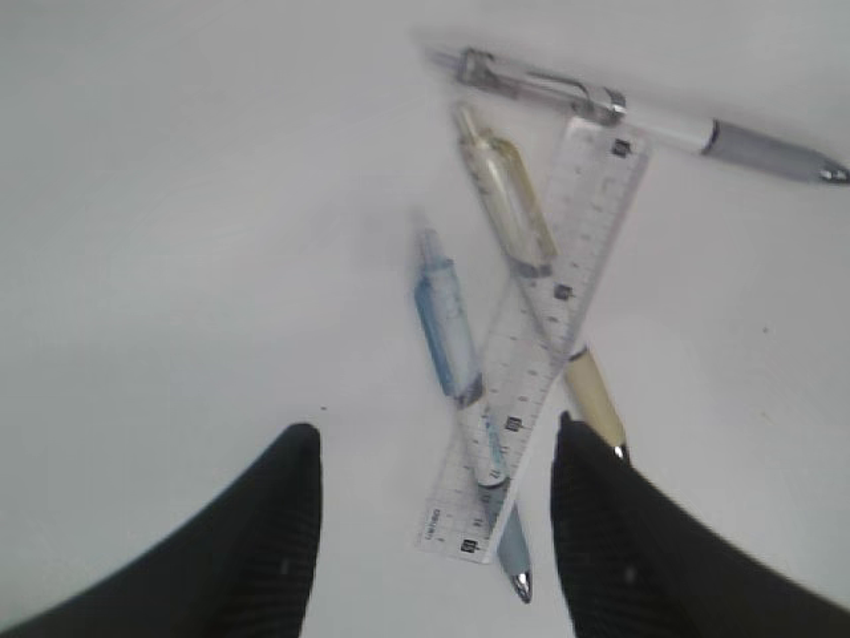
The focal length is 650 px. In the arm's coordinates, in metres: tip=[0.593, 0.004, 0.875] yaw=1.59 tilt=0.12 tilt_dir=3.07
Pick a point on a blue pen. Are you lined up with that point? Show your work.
Blue pen: at (448, 327)
Where the gripper would land: (430, 314)
Offset right in the picture ≈ 0.007 m
Offset up in the picture ≈ -0.004 m
Picture right, in the arm's axes = (cos(yaw), sin(yaw)) = (cos(1.59), sin(1.59)) = (-0.019, 1.000)
Picture up, in the arm's axes = (-sin(yaw), cos(yaw)) = (-1.000, -0.019)
Move = offset right × picture right + offset up × picture up = 0.007 × (-0.019, 1.000) + (-0.004) × (-1.000, -0.019) = (0.004, 0.007) m
Target = tip + move = (0.593, 0.004) + (0.004, 0.007) = (0.597, 0.011) m
Length of the move = √(0.004² + 0.007²) = 0.008 m
Lined up (within 0.02 m)? 0.008 < 0.02, so yes
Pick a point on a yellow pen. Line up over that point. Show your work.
Yellow pen: at (509, 200)
Where the gripper would land: (430, 314)
Offset right in the picture ≈ 0.026 m
Offset up in the picture ≈ 0.040 m
Picture right, in the arm's axes = (cos(yaw), sin(yaw)) = (cos(1.59), sin(1.59)) = (-0.019, 1.000)
Picture up, in the arm's axes = (-sin(yaw), cos(yaw)) = (-1.000, -0.019)
Move = offset right × picture right + offset up × picture up = 0.026 × (-0.019, 1.000) + 0.040 × (-1.000, -0.019) = (-0.040, 0.025) m
Target = tip + move = (0.593, 0.004) + (-0.040, 0.025) = (0.553, 0.029) m
Length of the move = √((-0.040)² + 0.025²) = 0.047 m
Lined up before the move (within 0.02 m)? 0.047 ≥ 0.02, so no
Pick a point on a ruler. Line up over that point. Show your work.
Ruler: at (545, 346)
Where the gripper would land: (430, 314)
Offset right in the picture ≈ 0.041 m
Offset up in the picture ≈ -0.012 m
Picture right, in the arm's axes = (cos(yaw), sin(yaw)) = (cos(1.59), sin(1.59)) = (-0.019, 1.000)
Picture up, in the arm's axes = (-sin(yaw), cos(yaw)) = (-1.000, -0.019)
Move = offset right × picture right + offset up × picture up = 0.041 × (-0.019, 1.000) + (-0.012) × (-1.000, -0.019) = (0.011, 0.041) m
Target = tip + move = (0.593, 0.004) + (0.011, 0.041) = (0.604, 0.045) m
Length of the move = √(0.011² + 0.041²) = 0.042 m
Lined up before the move (within 0.02 m)? 0.042 ≥ 0.02, so no
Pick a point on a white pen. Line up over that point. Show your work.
White pen: at (639, 114)
Where the gripper would land: (430, 314)
Offset right in the picture ≈ 0.066 m
Offset up in the picture ≈ 0.066 m
Picture right, in the arm's axes = (cos(yaw), sin(yaw)) = (cos(1.59), sin(1.59)) = (-0.019, 1.000)
Picture up, in the arm's axes = (-sin(yaw), cos(yaw)) = (-1.000, -0.019)
Move = offset right × picture right + offset up × picture up = 0.066 × (-0.019, 1.000) + 0.066 × (-1.000, -0.019) = (-0.067, 0.065) m
Target = tip + move = (0.593, 0.004) + (-0.067, 0.065) = (0.526, 0.069) m
Length of the move = √((-0.067)² + 0.065²) = 0.093 m
Lined up before the move (within 0.02 m)? 0.093 ≥ 0.02, so no
